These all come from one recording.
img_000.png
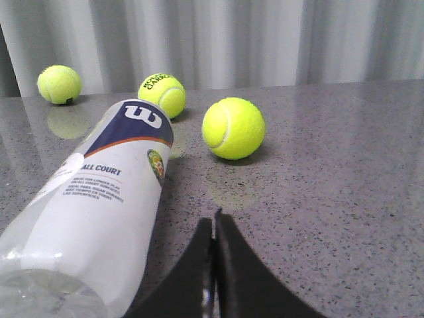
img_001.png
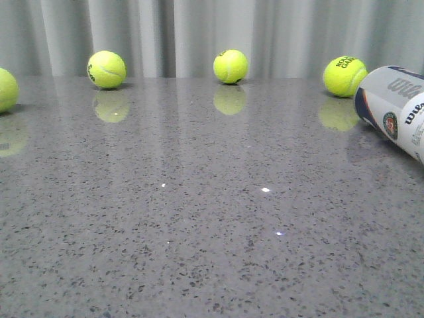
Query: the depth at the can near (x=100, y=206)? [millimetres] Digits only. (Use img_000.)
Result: 168
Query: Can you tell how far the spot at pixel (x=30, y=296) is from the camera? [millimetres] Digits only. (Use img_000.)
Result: 142
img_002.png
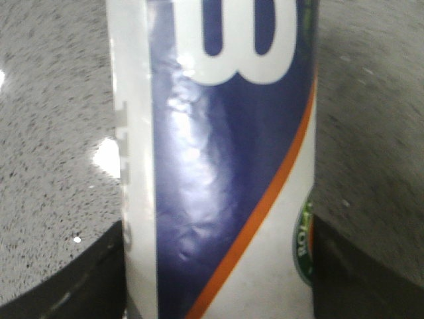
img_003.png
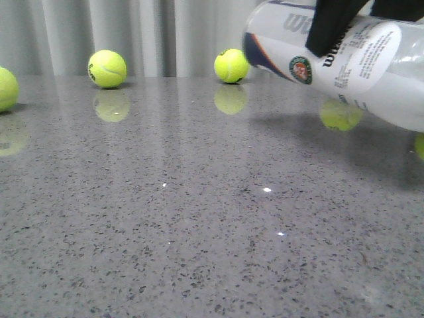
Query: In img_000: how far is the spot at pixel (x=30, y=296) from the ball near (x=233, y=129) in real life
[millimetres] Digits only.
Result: 215
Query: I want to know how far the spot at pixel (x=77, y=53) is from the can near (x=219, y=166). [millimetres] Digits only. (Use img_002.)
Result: 179
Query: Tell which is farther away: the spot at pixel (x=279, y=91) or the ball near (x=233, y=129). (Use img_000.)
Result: spot at pixel (x=279, y=91)
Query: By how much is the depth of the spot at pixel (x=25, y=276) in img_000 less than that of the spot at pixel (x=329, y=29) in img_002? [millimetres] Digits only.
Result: 61
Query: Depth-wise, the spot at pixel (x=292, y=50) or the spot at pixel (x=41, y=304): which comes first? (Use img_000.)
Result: spot at pixel (x=41, y=304)
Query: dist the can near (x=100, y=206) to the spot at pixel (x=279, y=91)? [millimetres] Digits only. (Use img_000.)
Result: 479
